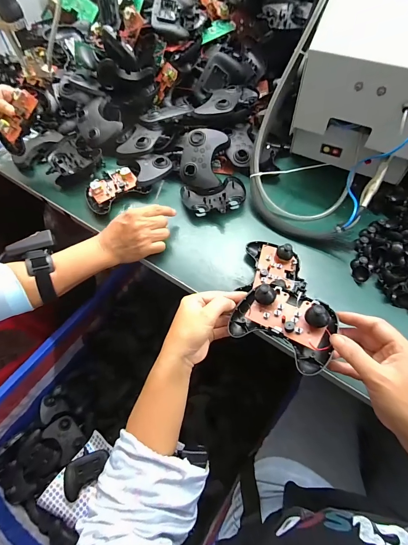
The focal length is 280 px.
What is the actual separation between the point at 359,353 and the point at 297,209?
326 millimetres

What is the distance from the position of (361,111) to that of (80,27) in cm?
78.6

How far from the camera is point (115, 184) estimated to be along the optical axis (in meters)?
0.56

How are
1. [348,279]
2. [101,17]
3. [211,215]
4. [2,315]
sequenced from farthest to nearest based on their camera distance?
[101,17], [211,215], [348,279], [2,315]

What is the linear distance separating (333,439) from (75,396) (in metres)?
0.72

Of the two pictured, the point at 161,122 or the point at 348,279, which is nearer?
the point at 348,279

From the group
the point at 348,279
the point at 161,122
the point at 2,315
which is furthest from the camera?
the point at 161,122

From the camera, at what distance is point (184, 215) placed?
1.811 ft

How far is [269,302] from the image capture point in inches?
14.24

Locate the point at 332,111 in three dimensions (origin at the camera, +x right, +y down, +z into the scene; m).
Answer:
(0.216, -0.269, 0.476)

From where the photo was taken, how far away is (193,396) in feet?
2.50

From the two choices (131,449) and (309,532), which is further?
(131,449)

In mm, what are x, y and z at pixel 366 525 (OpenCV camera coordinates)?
(134, 208, 234)

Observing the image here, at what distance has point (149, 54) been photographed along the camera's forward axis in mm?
660

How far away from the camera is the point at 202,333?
33.5 centimetres

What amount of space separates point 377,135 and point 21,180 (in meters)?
0.70

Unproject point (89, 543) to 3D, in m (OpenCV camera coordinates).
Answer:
(-0.111, 0.262, 0.275)

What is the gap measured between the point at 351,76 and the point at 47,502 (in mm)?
1166

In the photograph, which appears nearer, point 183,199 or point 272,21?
point 183,199

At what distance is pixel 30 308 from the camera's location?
1.415ft

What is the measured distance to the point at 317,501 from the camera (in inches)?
16.02

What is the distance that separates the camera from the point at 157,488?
11.68 inches

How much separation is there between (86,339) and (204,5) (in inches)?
37.45
